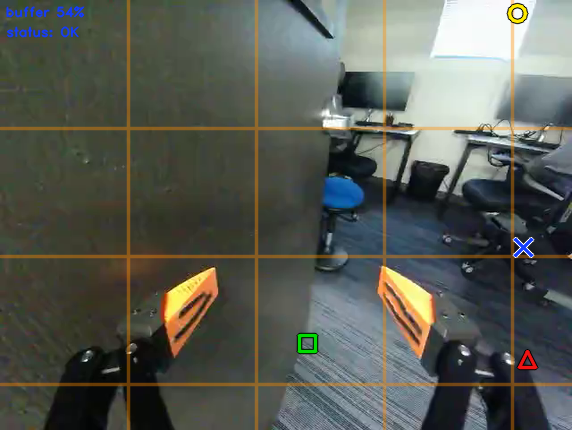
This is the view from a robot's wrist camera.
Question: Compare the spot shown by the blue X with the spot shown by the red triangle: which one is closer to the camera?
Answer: spot shown by the red triangle

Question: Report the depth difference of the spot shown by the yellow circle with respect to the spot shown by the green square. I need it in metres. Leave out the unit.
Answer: 0.61

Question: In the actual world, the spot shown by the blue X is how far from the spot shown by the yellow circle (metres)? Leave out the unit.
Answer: 1.96

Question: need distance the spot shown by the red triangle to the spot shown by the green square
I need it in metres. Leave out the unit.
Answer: 1.06

